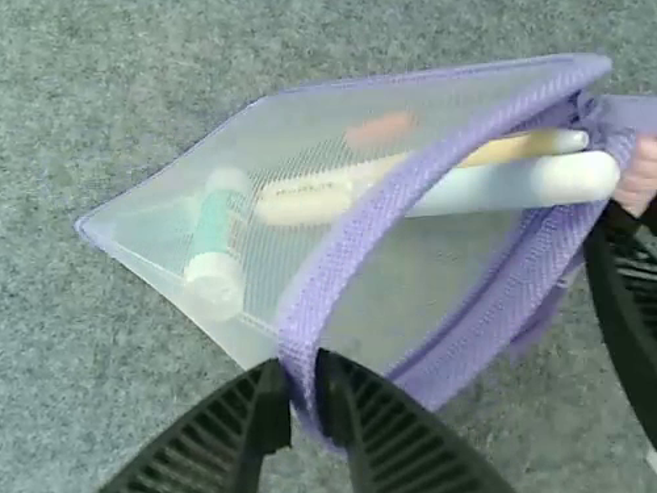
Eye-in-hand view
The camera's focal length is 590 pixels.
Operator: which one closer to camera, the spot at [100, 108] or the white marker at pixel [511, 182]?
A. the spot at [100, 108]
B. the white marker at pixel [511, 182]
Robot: B. the white marker at pixel [511, 182]
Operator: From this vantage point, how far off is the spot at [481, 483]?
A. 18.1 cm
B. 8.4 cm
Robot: B. 8.4 cm
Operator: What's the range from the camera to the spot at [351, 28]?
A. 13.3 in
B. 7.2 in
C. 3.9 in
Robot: A. 13.3 in
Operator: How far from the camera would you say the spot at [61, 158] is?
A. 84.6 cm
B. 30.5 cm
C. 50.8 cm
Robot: B. 30.5 cm
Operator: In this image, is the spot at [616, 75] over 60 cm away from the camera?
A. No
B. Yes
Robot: A. No
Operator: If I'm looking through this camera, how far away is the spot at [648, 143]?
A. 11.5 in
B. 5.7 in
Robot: B. 5.7 in
